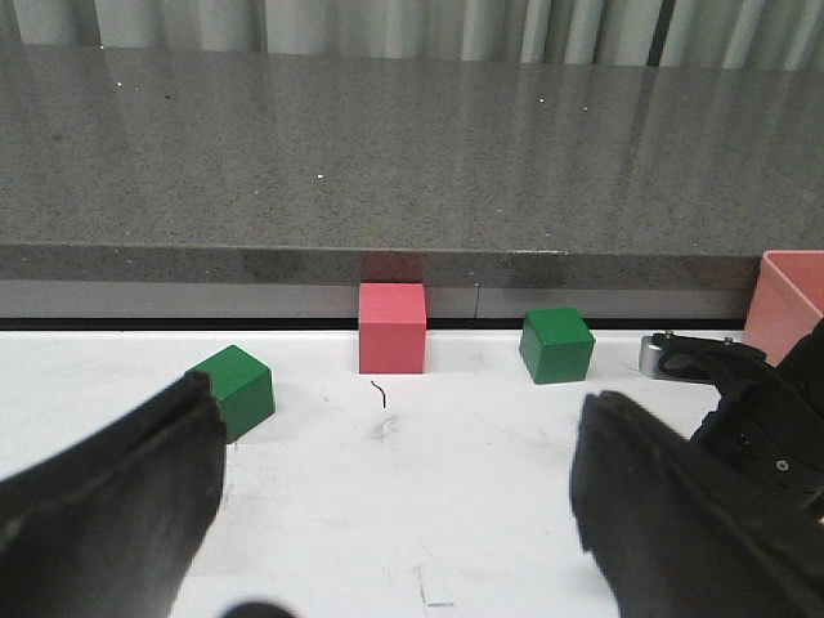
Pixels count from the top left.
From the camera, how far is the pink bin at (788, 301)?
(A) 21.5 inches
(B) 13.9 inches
A

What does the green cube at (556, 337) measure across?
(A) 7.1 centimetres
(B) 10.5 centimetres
A

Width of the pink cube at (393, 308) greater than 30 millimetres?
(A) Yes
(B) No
A

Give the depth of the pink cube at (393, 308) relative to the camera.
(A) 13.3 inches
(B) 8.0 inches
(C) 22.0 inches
C

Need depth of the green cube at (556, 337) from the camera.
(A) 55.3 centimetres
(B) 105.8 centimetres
A

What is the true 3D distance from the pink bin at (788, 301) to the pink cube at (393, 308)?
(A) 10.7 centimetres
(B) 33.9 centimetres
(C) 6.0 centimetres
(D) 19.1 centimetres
B

